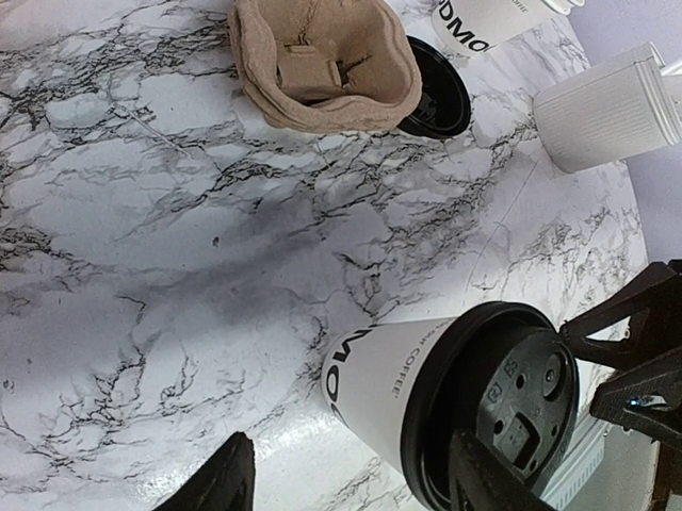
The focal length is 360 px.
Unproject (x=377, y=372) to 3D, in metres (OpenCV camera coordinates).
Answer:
(0.012, 0.044, 0.139)

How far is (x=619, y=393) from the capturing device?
109mm

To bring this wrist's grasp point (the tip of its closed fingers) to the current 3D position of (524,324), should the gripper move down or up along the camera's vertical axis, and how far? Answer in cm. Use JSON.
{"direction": "up", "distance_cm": 3.1}

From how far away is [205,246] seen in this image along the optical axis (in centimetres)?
18.1

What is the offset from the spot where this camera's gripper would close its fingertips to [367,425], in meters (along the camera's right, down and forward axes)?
(0.007, 0.012, 0.042)

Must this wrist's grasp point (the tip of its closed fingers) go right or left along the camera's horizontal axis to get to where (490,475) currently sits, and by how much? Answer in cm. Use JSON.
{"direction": "right", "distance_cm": 3.1}

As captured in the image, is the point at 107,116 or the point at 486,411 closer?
the point at 486,411

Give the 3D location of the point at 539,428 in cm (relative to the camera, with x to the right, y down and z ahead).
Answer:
(7.3, 6.3, 11.3)

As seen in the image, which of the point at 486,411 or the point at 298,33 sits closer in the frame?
the point at 486,411

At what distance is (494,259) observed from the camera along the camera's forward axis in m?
0.279

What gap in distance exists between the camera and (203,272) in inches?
7.06

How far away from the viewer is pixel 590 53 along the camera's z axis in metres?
0.503

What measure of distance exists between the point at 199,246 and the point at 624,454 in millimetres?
677

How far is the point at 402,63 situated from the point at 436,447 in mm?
197

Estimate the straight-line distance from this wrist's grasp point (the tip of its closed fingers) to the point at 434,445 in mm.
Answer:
30

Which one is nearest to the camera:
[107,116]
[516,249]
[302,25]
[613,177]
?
[107,116]

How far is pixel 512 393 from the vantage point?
0.105 metres

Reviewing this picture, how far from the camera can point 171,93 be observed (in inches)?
6.98

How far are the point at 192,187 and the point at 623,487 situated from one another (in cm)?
77.3

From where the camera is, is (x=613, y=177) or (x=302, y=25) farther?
(x=613, y=177)

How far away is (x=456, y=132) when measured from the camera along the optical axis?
243 mm

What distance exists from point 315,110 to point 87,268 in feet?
0.458

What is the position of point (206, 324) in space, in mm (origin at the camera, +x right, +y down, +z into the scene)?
(-74, 32, 177)

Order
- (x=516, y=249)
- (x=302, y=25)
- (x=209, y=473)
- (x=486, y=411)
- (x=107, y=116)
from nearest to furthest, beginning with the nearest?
(x=209, y=473) → (x=486, y=411) → (x=107, y=116) → (x=302, y=25) → (x=516, y=249)

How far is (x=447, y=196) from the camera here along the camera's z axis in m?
0.262

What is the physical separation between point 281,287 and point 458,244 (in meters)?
0.139

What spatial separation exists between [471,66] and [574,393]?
11.92 inches
